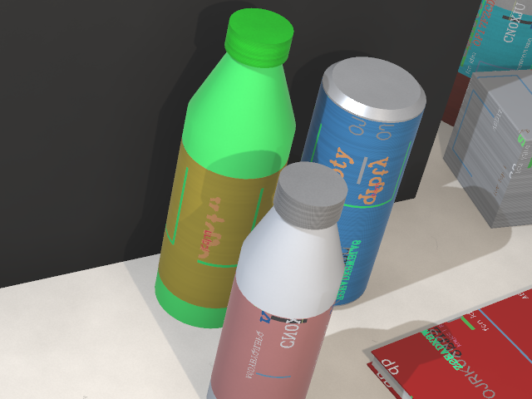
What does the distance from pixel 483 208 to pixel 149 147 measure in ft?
0.780

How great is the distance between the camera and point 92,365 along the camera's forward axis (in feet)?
2.081

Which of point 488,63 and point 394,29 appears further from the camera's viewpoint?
point 488,63

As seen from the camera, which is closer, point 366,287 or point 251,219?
point 251,219

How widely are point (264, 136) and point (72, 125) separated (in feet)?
0.311

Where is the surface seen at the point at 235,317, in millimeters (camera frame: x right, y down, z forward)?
(-14, 54, 579)

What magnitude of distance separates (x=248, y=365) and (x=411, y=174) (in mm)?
230

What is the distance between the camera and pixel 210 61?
63.2cm

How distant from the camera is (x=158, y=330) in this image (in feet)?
2.169

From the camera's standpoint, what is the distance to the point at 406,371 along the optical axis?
0.657m

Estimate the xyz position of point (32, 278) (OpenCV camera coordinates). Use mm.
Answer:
(-123, 41, 670)

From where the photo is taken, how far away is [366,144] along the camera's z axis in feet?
2.045

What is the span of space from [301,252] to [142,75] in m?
0.131

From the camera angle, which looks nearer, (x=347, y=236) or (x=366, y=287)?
(x=347, y=236)

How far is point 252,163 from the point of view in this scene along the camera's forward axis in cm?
60.1

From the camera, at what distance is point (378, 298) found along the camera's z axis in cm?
71.2

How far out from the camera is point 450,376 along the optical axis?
0.660 metres
